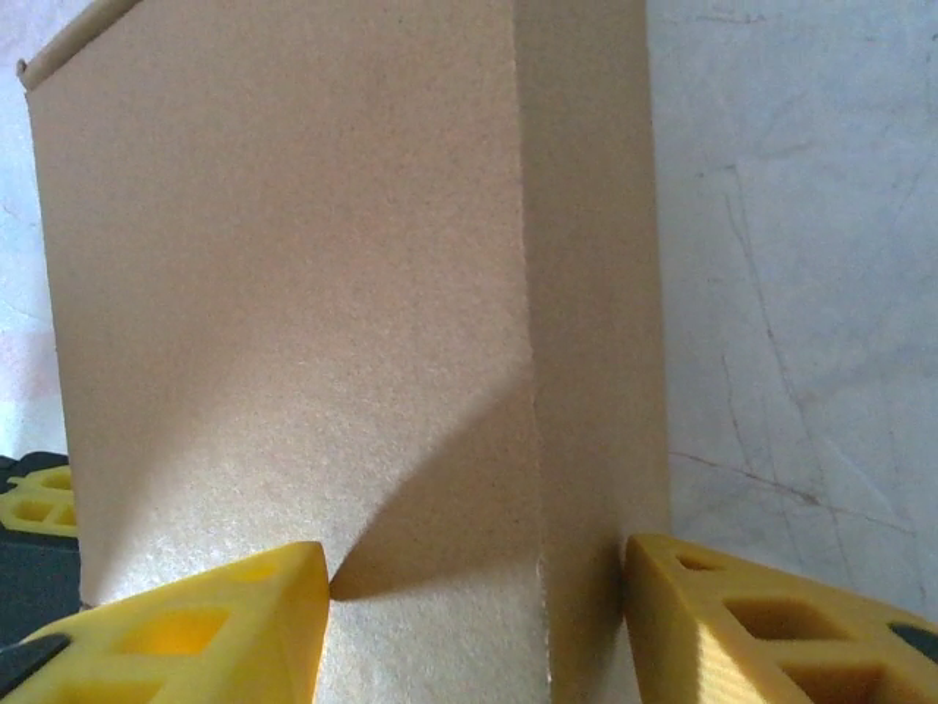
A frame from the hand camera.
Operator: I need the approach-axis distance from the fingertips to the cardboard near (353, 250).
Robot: roughly 0.016 meters
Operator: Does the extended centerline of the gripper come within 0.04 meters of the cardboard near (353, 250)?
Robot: no
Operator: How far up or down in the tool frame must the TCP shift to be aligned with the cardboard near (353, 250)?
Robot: 0.048 meters up
